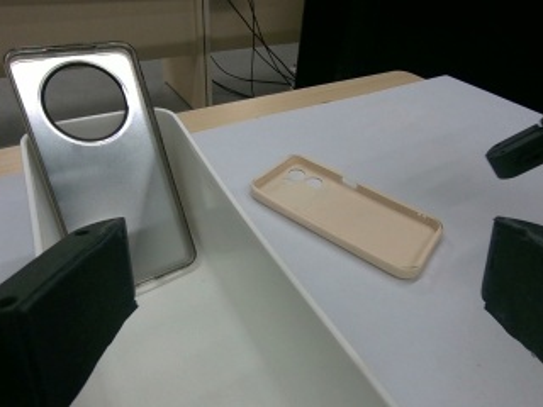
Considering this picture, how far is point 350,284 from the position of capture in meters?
0.28

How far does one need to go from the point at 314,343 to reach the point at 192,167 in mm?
140

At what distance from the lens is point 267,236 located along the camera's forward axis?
31.0cm

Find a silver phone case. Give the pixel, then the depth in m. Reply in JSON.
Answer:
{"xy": [94, 160], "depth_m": 0.240}

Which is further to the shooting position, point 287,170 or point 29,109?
point 287,170

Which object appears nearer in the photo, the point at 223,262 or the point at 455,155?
the point at 223,262

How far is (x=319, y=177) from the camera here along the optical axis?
0.38 m

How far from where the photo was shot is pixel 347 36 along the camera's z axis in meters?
1.45

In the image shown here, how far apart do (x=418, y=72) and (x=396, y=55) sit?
12.2cm

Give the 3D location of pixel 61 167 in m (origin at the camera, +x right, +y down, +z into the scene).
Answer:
(-0.131, -0.023, 0.231)

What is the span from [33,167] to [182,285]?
0.12 metres

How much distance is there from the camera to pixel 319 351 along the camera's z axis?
151 mm

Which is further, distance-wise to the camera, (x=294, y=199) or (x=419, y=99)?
(x=419, y=99)

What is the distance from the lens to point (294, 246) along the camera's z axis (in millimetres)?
302

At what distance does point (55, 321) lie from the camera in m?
0.06

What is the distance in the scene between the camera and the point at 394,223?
1.090 feet

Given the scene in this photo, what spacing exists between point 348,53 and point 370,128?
1119 millimetres

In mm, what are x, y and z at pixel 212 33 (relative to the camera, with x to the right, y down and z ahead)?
(-259, -760, 1632)
